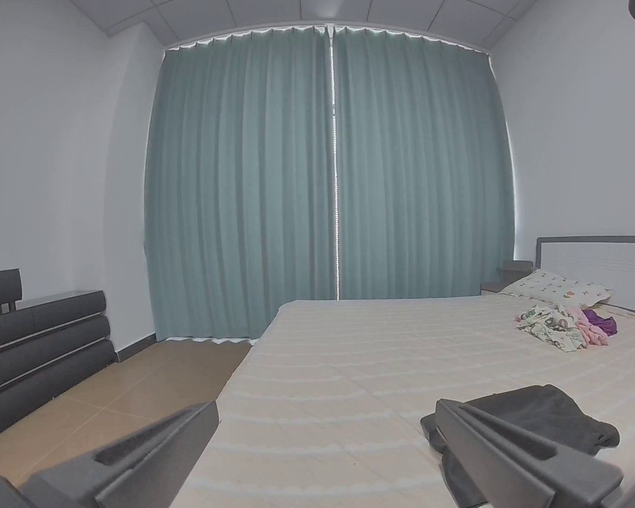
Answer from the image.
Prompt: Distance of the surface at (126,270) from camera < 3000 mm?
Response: Yes

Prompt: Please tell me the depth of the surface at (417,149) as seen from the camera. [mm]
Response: 1856

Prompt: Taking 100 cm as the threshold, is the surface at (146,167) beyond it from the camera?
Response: Yes

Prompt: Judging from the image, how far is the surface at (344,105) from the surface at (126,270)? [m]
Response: 2.194

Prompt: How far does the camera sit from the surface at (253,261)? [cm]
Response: 188.9

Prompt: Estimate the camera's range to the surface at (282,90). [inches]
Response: 72.9

